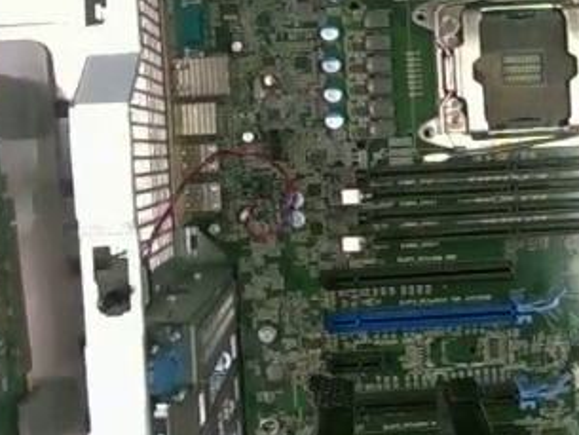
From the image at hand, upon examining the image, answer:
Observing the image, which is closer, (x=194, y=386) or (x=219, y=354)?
(x=194, y=386)

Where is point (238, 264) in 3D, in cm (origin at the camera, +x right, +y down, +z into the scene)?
(-2.4, 2.2, 36.5)

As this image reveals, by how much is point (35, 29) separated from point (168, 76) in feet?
0.334

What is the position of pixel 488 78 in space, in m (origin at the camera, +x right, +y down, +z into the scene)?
(0.095, -0.066, 0.347)

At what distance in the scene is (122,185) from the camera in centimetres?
21.3

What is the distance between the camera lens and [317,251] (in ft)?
1.186

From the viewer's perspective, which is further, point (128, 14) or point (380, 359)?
point (380, 359)

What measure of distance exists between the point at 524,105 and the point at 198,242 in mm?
168

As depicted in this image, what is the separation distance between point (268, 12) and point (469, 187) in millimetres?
127

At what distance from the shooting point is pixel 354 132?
1.163ft

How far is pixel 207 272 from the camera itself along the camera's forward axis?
343 mm

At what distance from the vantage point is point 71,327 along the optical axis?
1.280 feet

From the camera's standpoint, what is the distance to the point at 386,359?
364mm

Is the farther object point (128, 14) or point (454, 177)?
point (454, 177)

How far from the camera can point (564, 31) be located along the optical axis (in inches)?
13.45

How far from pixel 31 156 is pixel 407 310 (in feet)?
0.652

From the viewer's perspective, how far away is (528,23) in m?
0.343
